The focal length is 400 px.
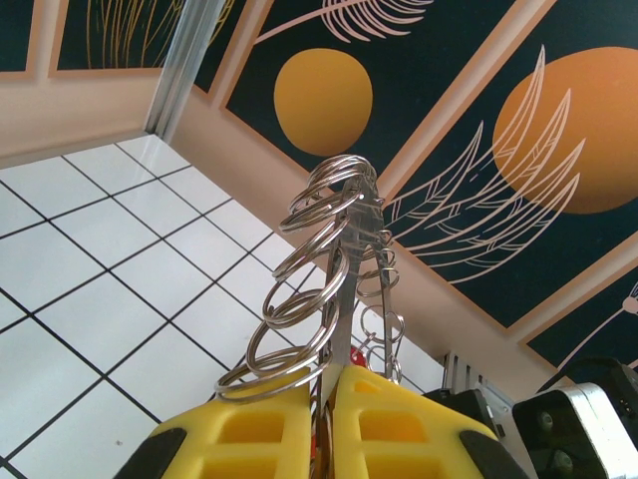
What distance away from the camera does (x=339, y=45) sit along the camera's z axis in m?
0.624

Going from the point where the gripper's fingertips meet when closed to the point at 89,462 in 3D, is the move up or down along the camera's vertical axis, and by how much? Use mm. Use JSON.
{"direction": "down", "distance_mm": 160}

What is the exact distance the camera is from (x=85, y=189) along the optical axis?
558 mm

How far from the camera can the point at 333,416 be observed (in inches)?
2.68

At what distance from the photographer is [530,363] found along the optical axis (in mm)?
717

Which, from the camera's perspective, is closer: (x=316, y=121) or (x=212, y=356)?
(x=212, y=356)

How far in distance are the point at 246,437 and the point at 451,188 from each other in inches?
24.97

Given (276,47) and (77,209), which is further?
(276,47)

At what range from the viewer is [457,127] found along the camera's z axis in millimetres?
609

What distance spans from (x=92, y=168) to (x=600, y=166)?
75.0 centimetres

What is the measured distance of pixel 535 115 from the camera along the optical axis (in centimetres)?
56.5

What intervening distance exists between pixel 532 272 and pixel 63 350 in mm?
671

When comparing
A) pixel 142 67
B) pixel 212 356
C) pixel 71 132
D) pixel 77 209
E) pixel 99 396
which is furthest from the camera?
pixel 142 67

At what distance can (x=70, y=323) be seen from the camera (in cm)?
41.8

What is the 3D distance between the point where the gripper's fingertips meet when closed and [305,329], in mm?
516

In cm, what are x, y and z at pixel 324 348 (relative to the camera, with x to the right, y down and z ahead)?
(0.2, 2.3, 8.5)

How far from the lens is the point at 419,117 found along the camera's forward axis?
0.624 meters

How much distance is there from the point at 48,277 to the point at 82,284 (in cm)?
3.5

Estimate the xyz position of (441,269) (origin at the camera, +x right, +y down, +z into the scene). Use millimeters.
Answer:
(223, 51, 709)

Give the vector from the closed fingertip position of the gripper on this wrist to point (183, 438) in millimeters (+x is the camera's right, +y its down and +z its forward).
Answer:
(-22, -3, -32)

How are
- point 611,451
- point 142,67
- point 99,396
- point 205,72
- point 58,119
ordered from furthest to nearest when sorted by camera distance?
point 205,72 > point 142,67 > point 58,119 > point 99,396 > point 611,451

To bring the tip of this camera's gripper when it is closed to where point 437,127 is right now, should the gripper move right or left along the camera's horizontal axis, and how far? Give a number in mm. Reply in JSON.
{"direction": "right", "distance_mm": 188}

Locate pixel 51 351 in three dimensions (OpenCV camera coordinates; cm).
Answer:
(-26.5, 10.9, 38.9)

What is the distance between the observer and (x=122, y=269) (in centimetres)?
49.9

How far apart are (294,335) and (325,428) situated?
51.0 centimetres

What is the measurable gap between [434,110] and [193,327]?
475 mm
